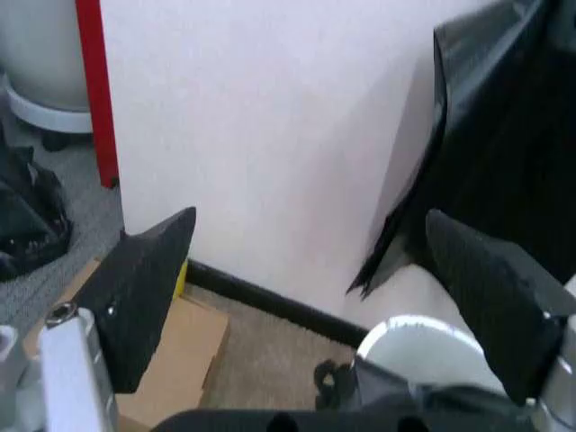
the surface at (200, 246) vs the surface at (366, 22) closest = the surface at (366, 22)
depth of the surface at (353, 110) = 17.3 in
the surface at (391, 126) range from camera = 17.3 in
